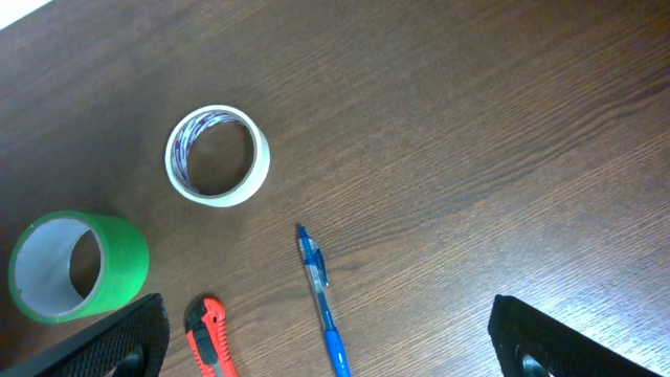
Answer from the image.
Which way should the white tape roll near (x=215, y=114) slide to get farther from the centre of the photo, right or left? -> left
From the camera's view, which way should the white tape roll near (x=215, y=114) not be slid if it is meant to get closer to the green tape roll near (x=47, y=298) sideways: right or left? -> right
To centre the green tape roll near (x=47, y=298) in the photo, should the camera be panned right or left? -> left
